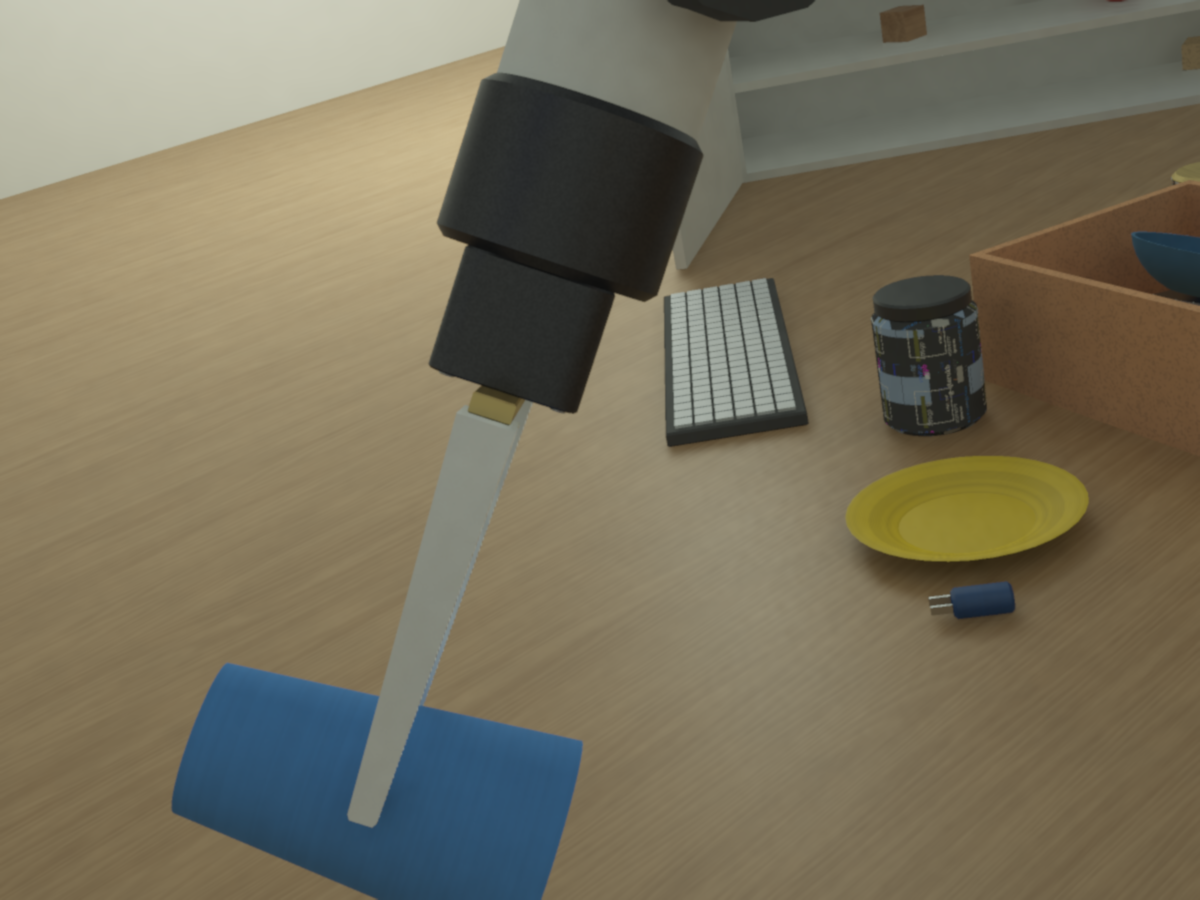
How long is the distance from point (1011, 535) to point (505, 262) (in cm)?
78.7

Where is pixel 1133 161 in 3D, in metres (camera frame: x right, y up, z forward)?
(0.696, 0.376, 2.032)

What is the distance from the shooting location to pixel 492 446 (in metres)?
0.408

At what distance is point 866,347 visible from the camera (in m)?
1.573

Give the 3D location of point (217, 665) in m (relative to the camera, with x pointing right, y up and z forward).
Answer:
(-0.293, -0.165, 1.192)

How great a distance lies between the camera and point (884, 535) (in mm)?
1162

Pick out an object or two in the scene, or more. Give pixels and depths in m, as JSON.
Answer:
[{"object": "plate", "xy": [967, 508], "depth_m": 1.192}, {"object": "keyboard", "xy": [728, 364], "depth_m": 1.561}]

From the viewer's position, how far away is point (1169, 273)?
52.50 inches

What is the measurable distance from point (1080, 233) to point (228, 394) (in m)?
0.973

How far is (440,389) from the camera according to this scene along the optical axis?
1701 millimetres

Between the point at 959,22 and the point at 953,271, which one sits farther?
the point at 959,22

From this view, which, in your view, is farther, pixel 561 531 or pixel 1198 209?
pixel 1198 209

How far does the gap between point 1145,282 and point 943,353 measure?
30.0 cm

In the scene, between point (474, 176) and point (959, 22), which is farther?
point (959, 22)

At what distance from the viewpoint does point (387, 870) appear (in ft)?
1.491

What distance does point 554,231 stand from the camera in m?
0.427

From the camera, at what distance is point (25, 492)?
1643 millimetres

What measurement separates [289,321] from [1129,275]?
109.9 cm
